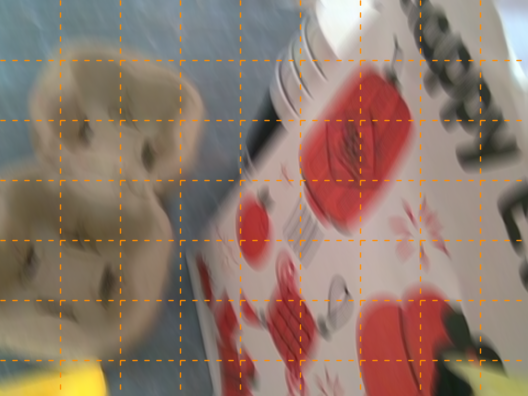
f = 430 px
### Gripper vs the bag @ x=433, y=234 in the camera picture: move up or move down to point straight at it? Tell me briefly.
In the picture, up.

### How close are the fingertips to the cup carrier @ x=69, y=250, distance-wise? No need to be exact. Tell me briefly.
Close to 21cm.

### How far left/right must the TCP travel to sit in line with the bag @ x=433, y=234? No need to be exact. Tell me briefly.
5cm to the right, approximately.

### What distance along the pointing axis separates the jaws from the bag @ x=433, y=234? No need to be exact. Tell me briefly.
Looks like 5cm.

